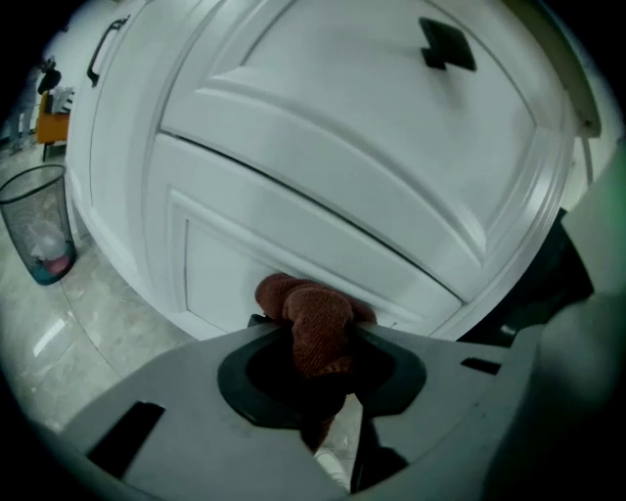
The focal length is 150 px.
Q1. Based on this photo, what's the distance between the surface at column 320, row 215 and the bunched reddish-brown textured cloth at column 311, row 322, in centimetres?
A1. 6.0

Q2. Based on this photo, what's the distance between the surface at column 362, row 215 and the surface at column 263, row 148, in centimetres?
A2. 5.9

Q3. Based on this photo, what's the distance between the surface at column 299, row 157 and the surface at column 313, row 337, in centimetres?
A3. 9.3

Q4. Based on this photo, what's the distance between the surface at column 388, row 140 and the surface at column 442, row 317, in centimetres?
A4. 14.8

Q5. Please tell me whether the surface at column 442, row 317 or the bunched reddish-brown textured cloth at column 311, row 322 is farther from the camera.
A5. surface at column 442, row 317

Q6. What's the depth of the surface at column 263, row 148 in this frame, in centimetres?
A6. 6.0

